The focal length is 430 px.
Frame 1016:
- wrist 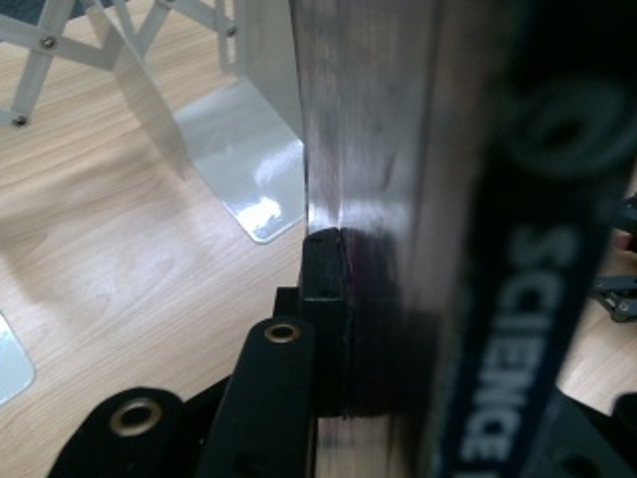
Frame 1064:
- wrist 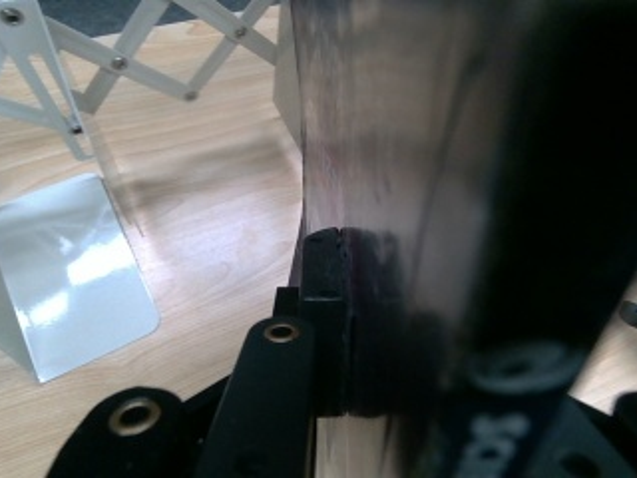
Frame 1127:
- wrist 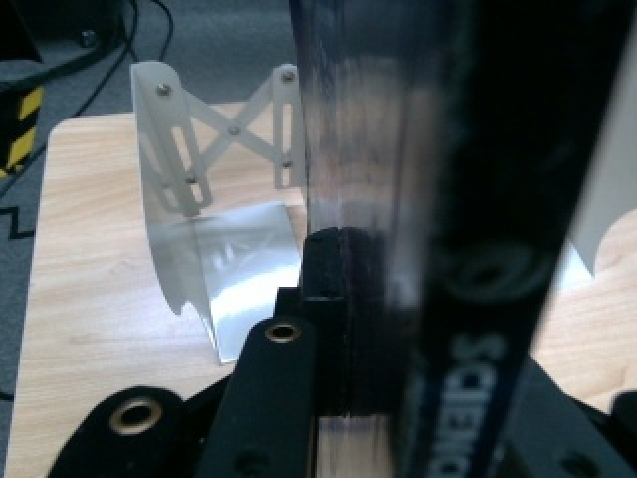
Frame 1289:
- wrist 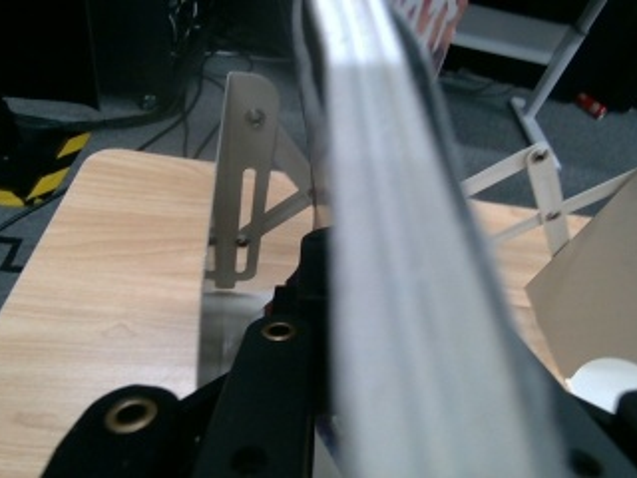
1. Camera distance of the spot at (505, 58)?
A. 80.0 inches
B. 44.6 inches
A
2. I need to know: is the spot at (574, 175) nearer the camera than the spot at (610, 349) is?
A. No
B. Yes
A
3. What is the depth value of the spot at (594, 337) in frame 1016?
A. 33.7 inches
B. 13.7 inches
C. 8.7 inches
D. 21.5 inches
B
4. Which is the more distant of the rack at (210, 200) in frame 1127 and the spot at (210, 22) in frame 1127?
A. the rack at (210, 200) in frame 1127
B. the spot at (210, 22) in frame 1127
B
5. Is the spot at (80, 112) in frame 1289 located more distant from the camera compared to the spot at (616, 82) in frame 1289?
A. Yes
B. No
B
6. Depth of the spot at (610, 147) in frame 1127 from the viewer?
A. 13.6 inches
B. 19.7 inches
A
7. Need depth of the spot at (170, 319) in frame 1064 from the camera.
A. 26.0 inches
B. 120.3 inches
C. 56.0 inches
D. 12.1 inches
D
